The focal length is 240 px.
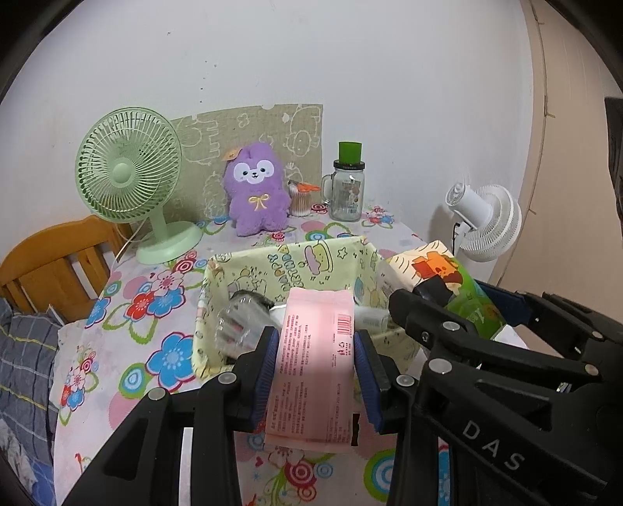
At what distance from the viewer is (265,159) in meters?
0.503

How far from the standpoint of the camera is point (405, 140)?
0.617 m

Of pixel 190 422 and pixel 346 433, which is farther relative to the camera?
pixel 346 433

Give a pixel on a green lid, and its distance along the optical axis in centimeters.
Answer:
[350, 153], 47.4 centimeters

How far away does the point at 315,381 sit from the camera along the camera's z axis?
0.344 ft

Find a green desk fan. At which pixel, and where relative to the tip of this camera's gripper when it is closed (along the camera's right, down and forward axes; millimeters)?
(132,183), offset (-300, -182, 163)

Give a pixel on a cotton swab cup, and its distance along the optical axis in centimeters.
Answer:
[300, 199], 55.9 centimeters

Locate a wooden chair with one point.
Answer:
(55, 265)

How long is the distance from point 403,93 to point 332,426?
77.5 centimetres

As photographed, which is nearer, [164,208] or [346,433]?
[346,433]

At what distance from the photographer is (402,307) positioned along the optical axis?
0.114 metres

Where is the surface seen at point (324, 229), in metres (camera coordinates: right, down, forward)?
(0.024, -0.096, 0.530)

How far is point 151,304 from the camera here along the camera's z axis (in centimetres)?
33.4

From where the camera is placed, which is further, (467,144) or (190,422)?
(467,144)

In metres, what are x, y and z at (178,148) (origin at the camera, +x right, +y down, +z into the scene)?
(-0.232, -0.213, 0.323)

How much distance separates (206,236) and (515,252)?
138.9cm

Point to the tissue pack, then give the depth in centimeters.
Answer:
(448,284), 11.6 centimeters

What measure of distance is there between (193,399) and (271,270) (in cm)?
22.2

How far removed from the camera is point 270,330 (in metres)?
0.116

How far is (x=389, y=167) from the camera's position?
660 millimetres

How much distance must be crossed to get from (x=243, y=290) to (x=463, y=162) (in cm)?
90.1

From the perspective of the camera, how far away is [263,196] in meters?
0.484

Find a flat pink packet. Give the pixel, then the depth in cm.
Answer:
[312, 366], 11.0 cm
